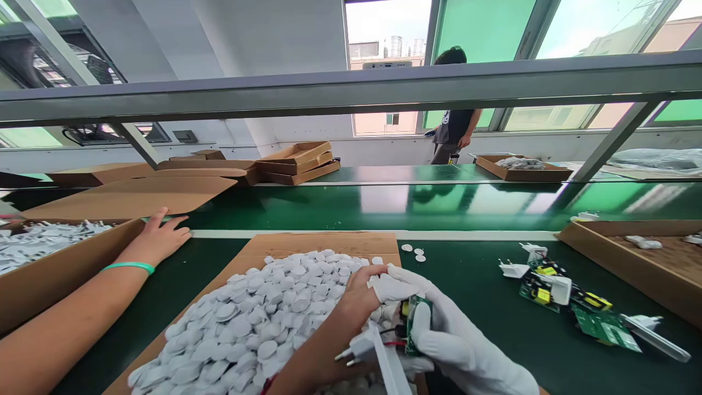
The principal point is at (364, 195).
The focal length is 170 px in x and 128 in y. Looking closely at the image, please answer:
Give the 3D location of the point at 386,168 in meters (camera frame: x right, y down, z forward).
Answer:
(0.163, -0.272, 1.294)

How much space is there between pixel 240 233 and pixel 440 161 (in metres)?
1.77

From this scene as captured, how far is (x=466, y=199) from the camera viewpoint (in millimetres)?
3217

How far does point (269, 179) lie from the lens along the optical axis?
100.8 cm

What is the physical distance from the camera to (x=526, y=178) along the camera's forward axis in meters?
1.54

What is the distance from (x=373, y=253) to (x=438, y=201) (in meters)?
2.67

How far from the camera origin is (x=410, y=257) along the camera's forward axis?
392 millimetres

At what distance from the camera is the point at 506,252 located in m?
0.39

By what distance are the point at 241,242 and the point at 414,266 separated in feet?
1.54

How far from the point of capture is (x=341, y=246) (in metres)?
0.42

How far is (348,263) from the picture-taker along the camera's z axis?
330 mm

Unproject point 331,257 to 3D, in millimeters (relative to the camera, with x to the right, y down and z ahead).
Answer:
(-67, 169, 350)

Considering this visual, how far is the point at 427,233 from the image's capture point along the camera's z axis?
1.484 ft

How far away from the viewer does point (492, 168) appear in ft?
3.12

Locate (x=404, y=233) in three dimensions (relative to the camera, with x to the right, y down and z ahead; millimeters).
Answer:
(105, 136, 455)
